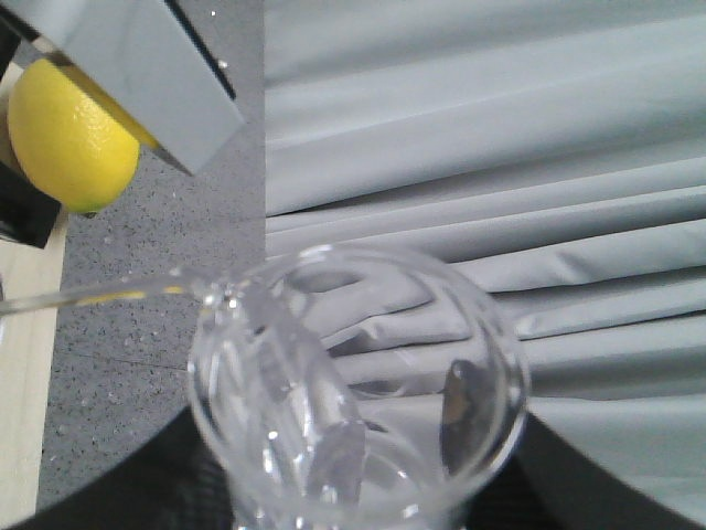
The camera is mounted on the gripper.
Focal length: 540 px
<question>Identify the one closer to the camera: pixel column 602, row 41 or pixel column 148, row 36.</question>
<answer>pixel column 148, row 36</answer>
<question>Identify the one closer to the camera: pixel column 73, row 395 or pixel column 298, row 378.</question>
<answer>pixel column 298, row 378</answer>
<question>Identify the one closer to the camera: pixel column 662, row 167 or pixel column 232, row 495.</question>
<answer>pixel column 232, row 495</answer>
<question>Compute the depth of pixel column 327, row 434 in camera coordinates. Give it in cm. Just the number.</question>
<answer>9</answer>
